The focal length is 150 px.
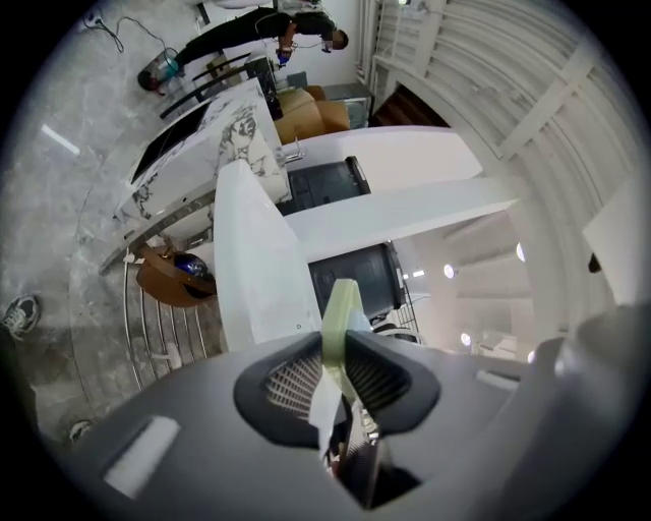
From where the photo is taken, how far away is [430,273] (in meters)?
5.05

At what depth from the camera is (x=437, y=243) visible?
16.964 ft

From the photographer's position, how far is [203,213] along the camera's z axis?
2.067 feet

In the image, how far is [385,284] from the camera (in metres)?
0.97

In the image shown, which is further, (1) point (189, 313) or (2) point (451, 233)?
(2) point (451, 233)

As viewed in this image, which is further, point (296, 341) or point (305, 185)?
point (305, 185)

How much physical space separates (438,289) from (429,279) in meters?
0.58

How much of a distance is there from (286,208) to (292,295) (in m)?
0.75

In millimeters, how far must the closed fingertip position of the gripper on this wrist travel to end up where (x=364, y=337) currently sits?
23

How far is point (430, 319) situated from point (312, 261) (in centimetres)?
626.8

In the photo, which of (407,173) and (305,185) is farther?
(407,173)

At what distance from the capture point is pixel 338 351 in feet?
0.34

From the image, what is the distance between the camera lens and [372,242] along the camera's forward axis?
86.6cm

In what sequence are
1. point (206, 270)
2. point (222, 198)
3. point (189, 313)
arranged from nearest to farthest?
point (222, 198), point (206, 270), point (189, 313)

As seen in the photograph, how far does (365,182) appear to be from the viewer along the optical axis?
1.03 metres

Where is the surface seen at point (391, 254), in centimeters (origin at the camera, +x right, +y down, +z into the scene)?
(39.2, -3.3, 91.4)

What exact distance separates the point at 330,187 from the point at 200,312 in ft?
4.01

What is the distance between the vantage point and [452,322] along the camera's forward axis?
4.83 meters

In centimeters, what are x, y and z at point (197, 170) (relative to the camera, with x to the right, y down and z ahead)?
(-45.0, -31.1, 39.0)

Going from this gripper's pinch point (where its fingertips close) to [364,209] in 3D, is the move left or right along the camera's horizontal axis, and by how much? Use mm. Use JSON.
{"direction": "right", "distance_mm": 166}

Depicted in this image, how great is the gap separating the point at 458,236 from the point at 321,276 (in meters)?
6.40

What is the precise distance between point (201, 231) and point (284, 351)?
39.24 inches

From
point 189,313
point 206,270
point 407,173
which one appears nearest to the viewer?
point 206,270

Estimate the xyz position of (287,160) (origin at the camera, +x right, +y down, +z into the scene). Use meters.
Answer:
(-0.217, -0.535, 0.721)

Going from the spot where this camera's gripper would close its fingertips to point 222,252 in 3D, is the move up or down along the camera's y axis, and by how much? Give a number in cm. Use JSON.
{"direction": "up", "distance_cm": 6.3}

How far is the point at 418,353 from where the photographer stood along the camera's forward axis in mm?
66

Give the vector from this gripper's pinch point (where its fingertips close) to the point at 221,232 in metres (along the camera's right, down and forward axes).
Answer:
(-0.160, -0.093, 0.082)
